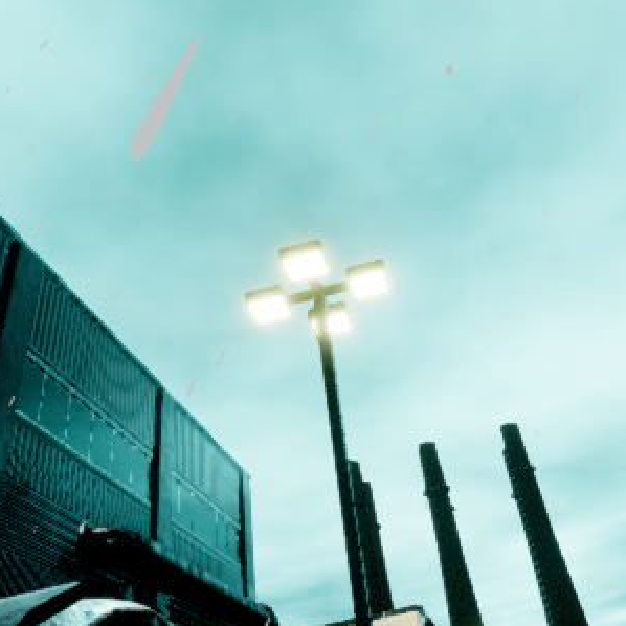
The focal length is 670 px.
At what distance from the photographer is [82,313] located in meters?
19.7

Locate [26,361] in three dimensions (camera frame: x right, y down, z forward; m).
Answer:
(-6.78, 1.11, 16.89)

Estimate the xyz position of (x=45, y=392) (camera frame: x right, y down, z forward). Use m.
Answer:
(-6.50, 1.91, 17.36)

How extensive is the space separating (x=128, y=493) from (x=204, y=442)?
6.88m

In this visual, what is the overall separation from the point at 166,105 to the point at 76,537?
1786 cm

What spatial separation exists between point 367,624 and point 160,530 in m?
13.7

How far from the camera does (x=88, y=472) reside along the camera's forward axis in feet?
59.9

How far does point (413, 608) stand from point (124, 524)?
37.8ft

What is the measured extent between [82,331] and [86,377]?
1.33m

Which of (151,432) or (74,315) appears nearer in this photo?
(74,315)

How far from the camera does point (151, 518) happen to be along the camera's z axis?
2106 centimetres

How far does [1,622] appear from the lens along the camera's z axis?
7.23ft

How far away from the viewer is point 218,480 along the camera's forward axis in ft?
90.2

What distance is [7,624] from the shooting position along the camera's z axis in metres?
2.18

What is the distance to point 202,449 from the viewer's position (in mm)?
26500

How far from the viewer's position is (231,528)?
27993mm

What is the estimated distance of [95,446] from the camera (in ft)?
62.7

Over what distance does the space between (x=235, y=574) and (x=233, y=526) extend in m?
1.92

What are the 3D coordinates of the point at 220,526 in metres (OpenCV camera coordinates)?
(-3.42, 8.21, 26.91)
